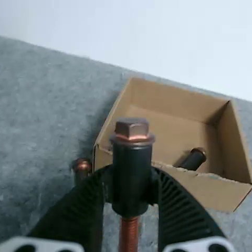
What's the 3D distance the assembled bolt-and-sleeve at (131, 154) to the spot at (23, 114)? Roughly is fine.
Looks like 25 cm.
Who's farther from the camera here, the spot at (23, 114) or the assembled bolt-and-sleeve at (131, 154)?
The more distant is the spot at (23, 114).
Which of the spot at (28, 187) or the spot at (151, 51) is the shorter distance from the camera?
The spot at (28, 187) is the nearer one.
